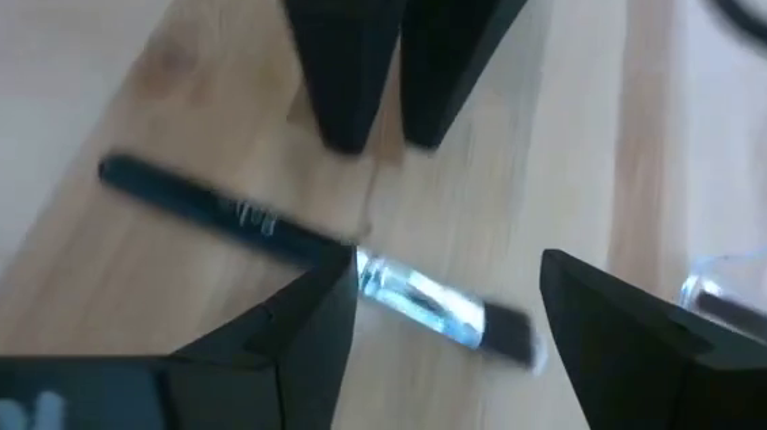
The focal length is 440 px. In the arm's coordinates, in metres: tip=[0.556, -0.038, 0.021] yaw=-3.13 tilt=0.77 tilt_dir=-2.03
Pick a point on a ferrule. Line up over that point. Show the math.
Ferrule: at (426, 297)
Going straight down, the gripper lands at: (406, 273)
Error right in the image ≈ 0.006 m
Error up in the image ≈ -0.007 m
Image right, in the arm's axes = (cos(yaw), sin(yaw)) = (cos(-3.13), sin(-3.13)) = (-1.000, -0.012)
Image up, in the arm's axes = (-sin(yaw), cos(yaw)) = (0.012, -1.000)
Move = error right · image right + error up · image up = 0.006 · (-1.000, -0.012) + (-0.007) · (0.012, -1.000) = (-0.006, 0.007) m
Goal = tip + move = (0.556, -0.038) + (-0.006, 0.007) = (0.550, -0.031) m
Length of the move = √((-0.006)² + 0.007²) = 0.009 m
Lined up to begin with (within 0.02 m)? 0.009 < 0.02, so yes
